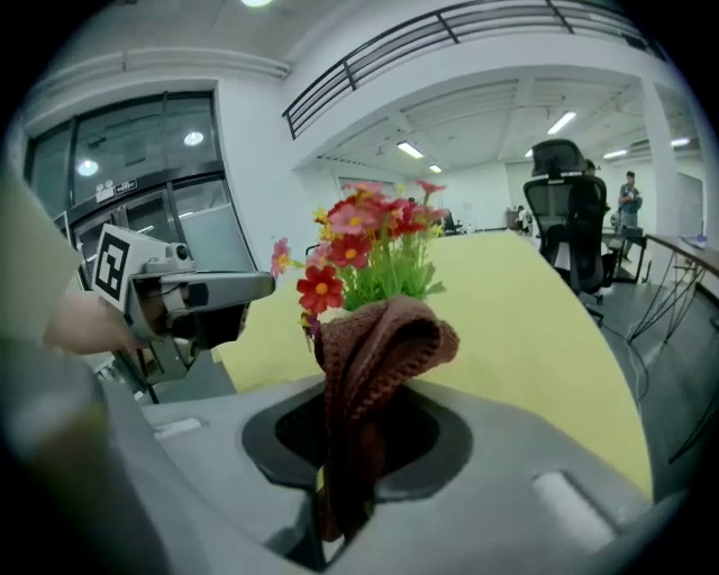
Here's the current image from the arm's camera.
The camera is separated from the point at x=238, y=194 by 2.04 meters.
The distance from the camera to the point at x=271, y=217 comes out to 2.50 meters.
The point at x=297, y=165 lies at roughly 2.59 meters from the camera.
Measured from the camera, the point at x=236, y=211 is 2.23 meters away.
